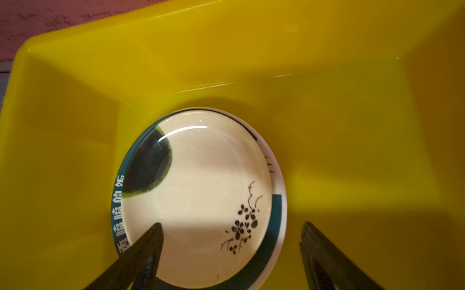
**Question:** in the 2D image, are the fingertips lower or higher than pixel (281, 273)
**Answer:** higher

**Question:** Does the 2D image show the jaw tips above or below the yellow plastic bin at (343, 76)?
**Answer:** below

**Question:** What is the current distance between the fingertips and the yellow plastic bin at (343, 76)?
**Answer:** 18.5 centimetres

